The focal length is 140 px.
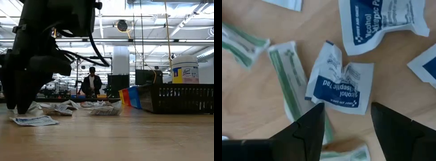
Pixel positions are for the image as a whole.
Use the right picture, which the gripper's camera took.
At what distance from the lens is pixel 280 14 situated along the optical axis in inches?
3.72

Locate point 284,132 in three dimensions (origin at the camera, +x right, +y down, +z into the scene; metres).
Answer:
(-0.020, 0.023, 0.064)

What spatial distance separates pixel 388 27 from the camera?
0.274 feet

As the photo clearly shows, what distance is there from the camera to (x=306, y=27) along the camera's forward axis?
94mm

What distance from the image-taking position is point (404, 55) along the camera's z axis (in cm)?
8.8

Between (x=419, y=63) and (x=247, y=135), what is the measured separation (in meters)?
0.167

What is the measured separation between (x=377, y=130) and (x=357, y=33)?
6.4 cm

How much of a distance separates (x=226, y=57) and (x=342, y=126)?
0.109m

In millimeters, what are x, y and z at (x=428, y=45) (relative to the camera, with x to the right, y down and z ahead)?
(59, -21, 84)

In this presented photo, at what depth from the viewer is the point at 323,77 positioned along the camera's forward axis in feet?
0.341

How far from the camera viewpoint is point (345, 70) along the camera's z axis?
99 millimetres

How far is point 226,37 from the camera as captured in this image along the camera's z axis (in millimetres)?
104

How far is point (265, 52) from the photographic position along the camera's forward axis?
0.108 m

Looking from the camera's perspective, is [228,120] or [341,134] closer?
[341,134]

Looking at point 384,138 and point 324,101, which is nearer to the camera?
point 384,138

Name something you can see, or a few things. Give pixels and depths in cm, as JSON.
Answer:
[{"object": "blue panel", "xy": [339, 85], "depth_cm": 10.3}]

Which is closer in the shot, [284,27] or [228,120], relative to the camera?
[284,27]

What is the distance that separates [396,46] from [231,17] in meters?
0.113
